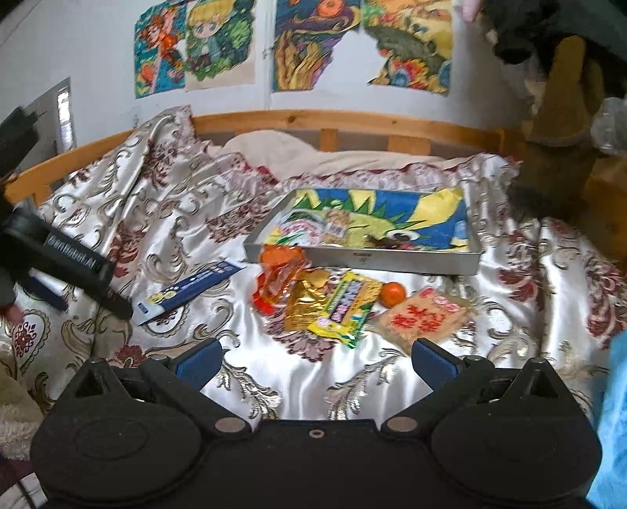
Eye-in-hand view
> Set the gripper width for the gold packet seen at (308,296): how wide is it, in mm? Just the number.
48
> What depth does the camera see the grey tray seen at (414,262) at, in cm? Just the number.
38
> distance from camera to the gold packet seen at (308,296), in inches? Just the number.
14
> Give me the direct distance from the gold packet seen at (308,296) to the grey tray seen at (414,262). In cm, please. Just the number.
15
